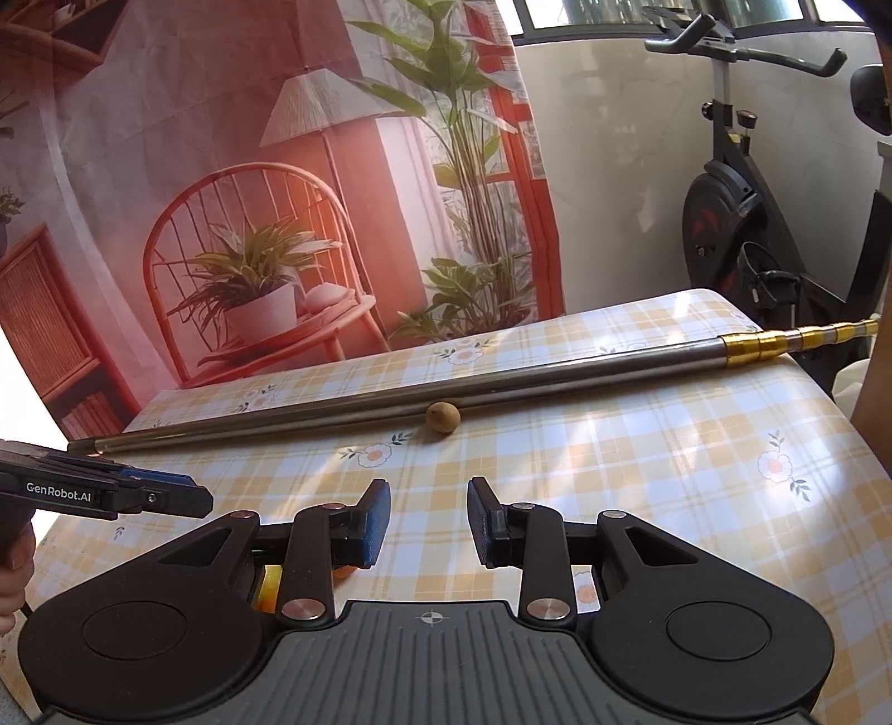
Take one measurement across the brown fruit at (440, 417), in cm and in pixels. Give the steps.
Real size ≈ 3.0 cm
Edge pixels: (426, 410), (458, 426)
Apparent size = √((458 − 426)² + (426 − 410)²) = 36 px
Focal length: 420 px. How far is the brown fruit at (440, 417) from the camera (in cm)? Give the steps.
Depth = focal length × real size ÷ apparent size = 420 × 3.0 ÷ 36 = 35.0 cm
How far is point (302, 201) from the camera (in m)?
0.675
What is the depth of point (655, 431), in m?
0.283
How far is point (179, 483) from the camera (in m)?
0.235
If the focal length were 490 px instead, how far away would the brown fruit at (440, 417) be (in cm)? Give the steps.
Depth = focal length × real size ÷ apparent size = 490 × 3.0 ÷ 36 = 40.8 cm
